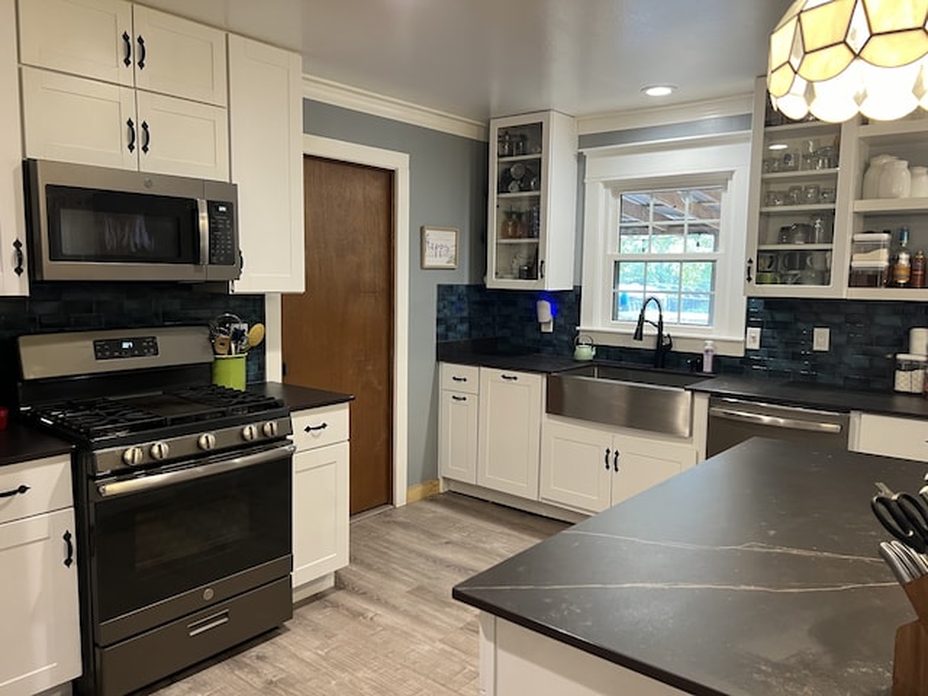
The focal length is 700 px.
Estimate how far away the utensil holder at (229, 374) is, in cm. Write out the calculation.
Endpoints: (240, 353), (240, 390)
Real size ≈ 16.0 cm
Size in pixels = 390 - 353 = 37 px
Depth = focal length × real size / size in pixels = 700 × 16.0 / 37 = 302.7 cm
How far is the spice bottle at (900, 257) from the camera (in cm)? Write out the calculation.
Endpoints: (905, 227), (898, 287)
Real size ≈ 26.7 cm
Size in pixels = √((905 - 898)² + (287 - 227)²) = 60 px
Depth = focal length × real size / size in pixels = 700 × 26.7 / 60 = 311.5 cm
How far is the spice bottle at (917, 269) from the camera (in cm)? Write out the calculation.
Endpoints: (919, 250), (918, 288)
Real size ≈ 17.1 cm
Size in pixels = √((919 - 918)² + (288 - 250)²) = 38 px
Depth = focal length × real size / size in pixels = 700 × 17.1 / 38 = 315.0 cm
